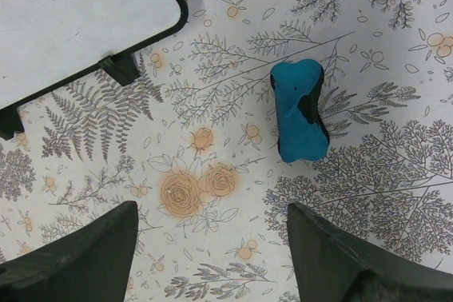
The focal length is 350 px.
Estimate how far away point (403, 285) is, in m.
0.06
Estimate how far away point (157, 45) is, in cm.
30.3
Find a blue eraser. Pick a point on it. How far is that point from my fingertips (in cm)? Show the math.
Where the fingertips would meet: at (211, 206), depth ~ 14.9 cm
Blue eraser: at (296, 77), depth ~ 24.5 cm
Forward = object depth - fingertip depth = 24.5 - 14.9 = 9.6 cm
Right of the fingertips ~ 5.9 cm
Down from the fingertips ~ -8.0 cm
Total distance = sqrt(forward**2 + right**2 + down**2) = sqrt(9.6**2 + 5.9**2 + (-8.0)**2) = 13.8 cm
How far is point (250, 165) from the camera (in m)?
0.29
